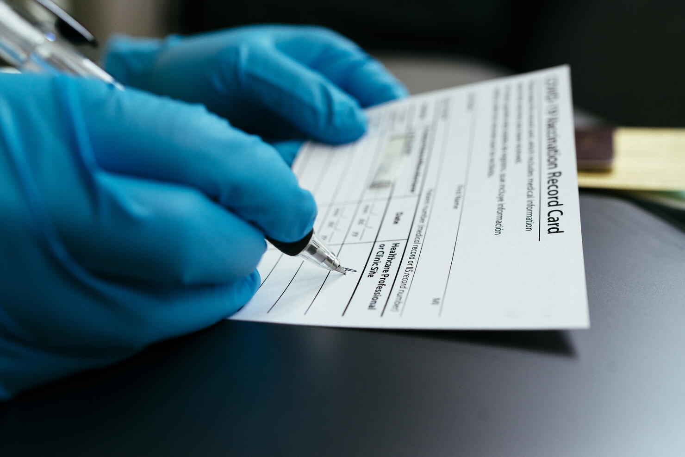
Input: At what distance from the camera does the blue nitrile glove @ 262,78 appear? Reply in plain English.
Output: Looks like 197 millimeters.
Input: camera to the pen grip distance pls
Reply in plain English.
Output: Estimated at 142 millimeters.
Input: Quick one: depth of point 40,52? Reply in plain English.
Output: That's 174 millimeters.
Input: Is point 47,46 nearer than 400 millimeters to the camera or not? Answer yes or no.
Output: yes
Input: Point 572,346 is how far from the camera? Reply in plain English.
Output: Approximately 129 millimeters.
